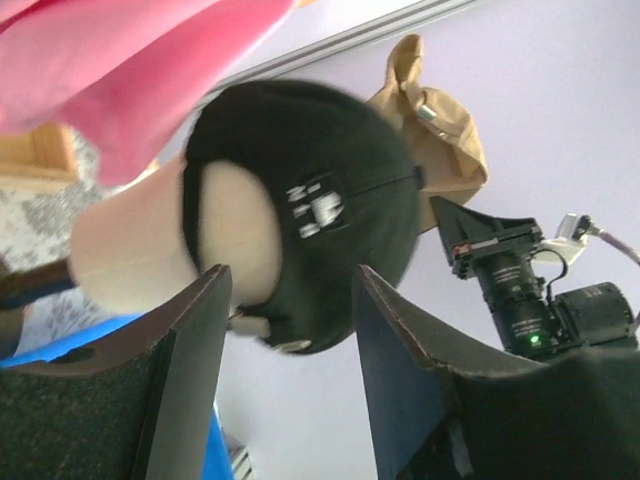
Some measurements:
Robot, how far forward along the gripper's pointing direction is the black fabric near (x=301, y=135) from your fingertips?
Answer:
10.9 cm
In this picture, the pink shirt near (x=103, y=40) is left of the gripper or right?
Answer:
left
